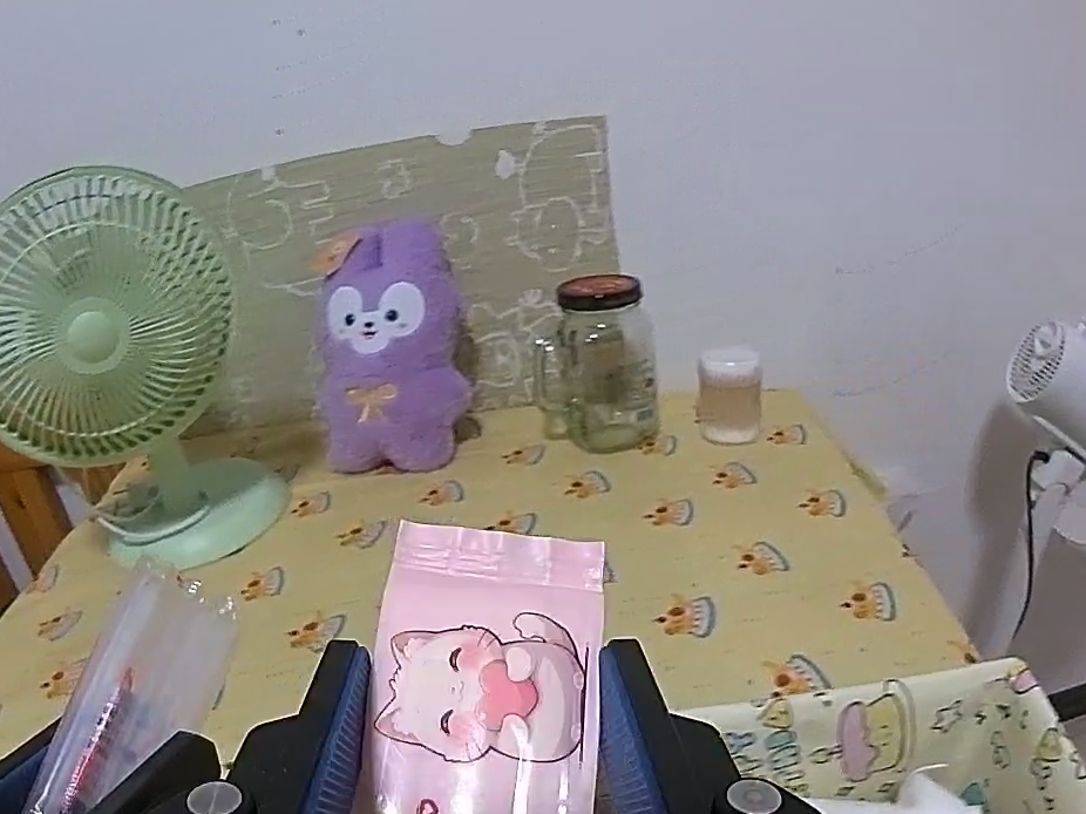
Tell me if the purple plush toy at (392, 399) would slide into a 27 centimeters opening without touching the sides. yes
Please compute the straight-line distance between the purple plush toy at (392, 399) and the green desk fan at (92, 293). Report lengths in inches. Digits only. 10.5
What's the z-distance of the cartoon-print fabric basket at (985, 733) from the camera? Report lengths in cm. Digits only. 21.5
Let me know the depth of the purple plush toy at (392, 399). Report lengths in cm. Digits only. 60.3
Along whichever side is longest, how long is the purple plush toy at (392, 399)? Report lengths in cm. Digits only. 22.0
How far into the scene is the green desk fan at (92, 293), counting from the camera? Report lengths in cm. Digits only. 40.8
